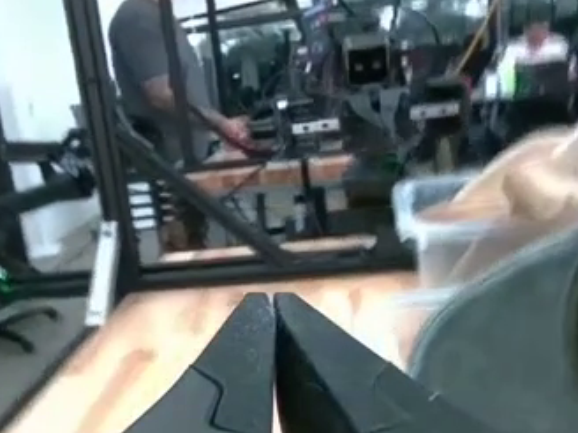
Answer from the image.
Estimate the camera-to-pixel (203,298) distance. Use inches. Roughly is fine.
29
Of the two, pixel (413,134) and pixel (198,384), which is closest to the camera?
pixel (198,384)
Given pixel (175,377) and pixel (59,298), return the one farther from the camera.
pixel (59,298)
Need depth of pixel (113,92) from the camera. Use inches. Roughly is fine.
29
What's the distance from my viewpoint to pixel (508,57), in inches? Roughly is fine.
144
